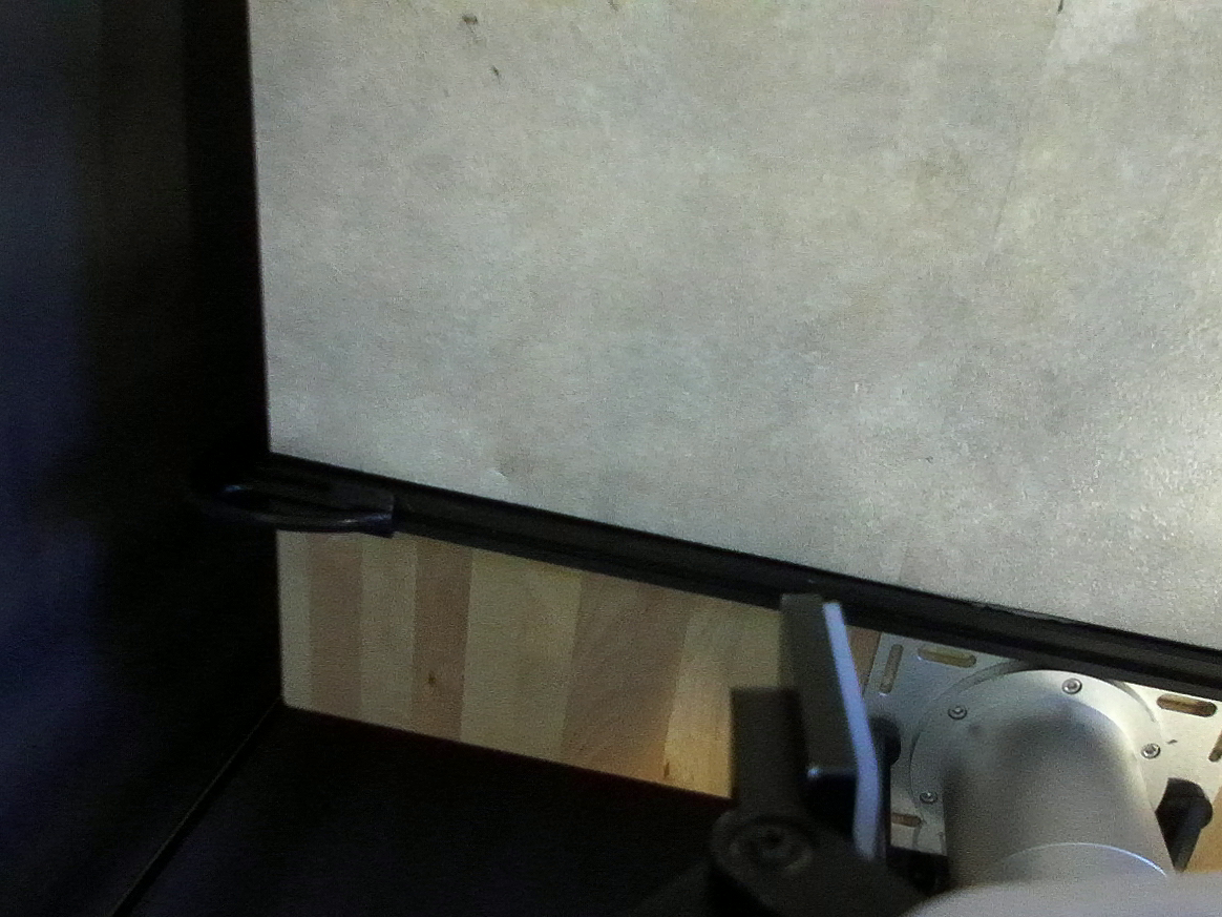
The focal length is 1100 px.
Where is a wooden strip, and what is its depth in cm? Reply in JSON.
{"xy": [520, 592], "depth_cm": 55.9}
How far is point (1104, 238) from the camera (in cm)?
43.4
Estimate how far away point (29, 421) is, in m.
0.560
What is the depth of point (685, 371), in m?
0.482
